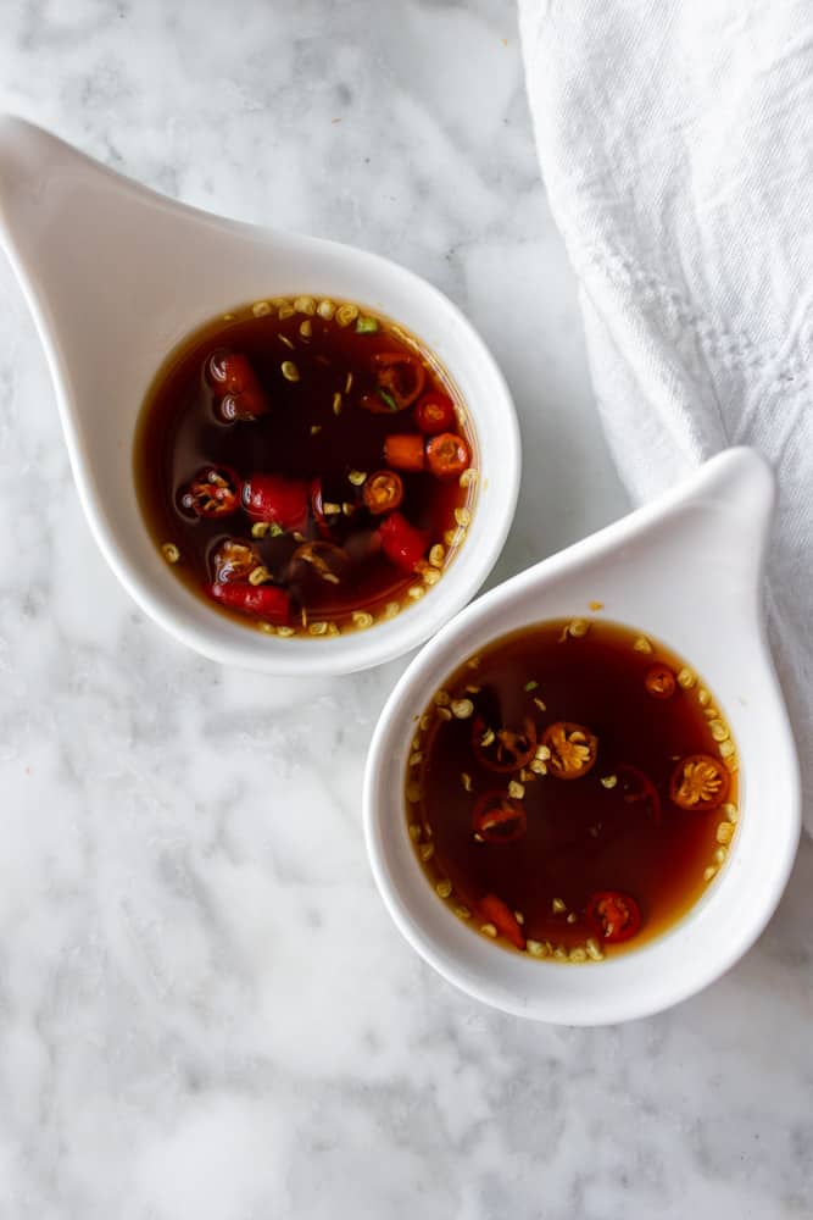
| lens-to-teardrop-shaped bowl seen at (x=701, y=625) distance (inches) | 11 |
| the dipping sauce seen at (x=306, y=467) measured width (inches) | 2 |
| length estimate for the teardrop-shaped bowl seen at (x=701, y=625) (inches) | 4 |
